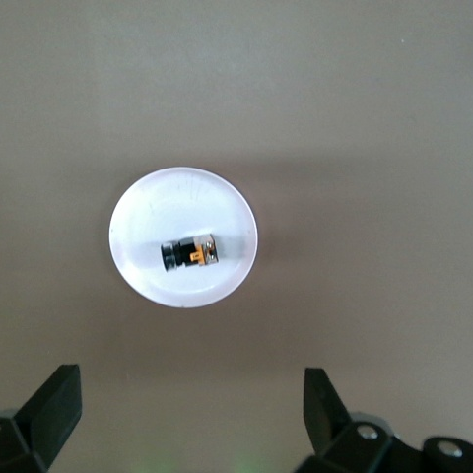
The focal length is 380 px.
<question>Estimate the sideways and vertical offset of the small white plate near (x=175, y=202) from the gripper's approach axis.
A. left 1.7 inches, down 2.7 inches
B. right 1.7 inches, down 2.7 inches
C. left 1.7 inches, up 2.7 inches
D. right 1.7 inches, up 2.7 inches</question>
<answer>C.</answer>
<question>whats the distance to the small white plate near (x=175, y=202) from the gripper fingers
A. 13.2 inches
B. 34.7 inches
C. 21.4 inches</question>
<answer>A.</answer>
